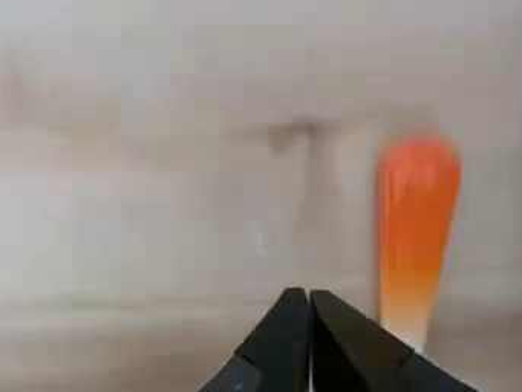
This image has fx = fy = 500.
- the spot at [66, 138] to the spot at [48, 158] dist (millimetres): 8
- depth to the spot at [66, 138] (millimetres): 139
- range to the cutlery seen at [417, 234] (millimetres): 140
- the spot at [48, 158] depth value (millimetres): 140
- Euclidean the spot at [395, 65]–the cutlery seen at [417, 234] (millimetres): 48
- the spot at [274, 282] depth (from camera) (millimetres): 142
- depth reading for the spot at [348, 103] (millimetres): 140
